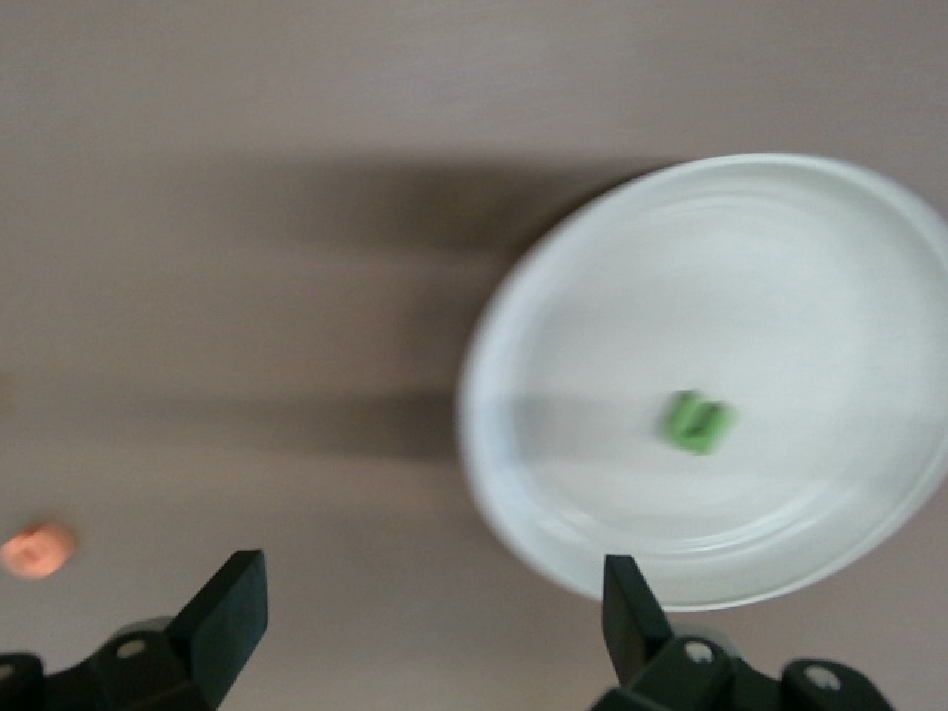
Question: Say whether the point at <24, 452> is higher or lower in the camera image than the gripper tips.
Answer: higher

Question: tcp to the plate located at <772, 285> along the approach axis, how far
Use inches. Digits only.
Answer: 2.6

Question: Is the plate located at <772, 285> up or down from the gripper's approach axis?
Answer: up

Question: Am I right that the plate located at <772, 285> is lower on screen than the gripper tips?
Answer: no

